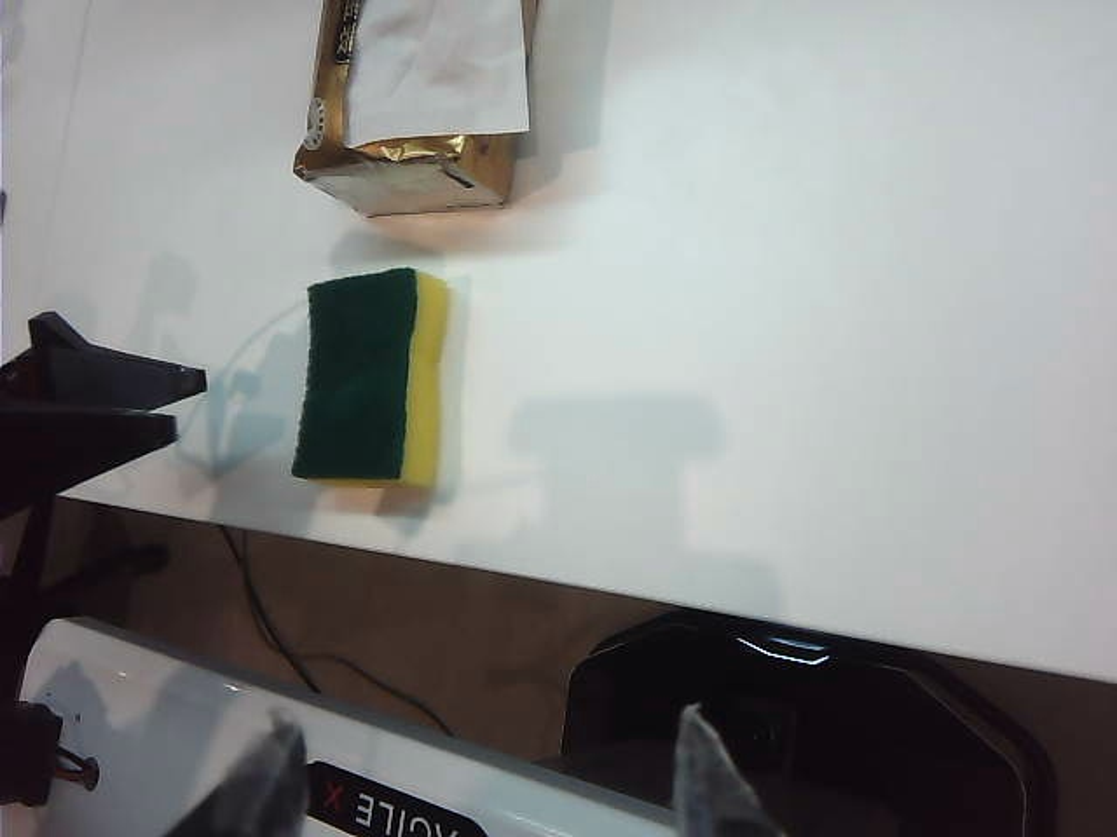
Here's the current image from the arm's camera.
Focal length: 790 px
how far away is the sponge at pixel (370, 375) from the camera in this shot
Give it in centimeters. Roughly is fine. 38 cm
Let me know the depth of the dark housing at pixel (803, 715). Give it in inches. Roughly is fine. 36 in
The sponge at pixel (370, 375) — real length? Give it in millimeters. 103 mm
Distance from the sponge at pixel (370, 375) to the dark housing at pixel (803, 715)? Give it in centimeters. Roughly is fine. 75 cm
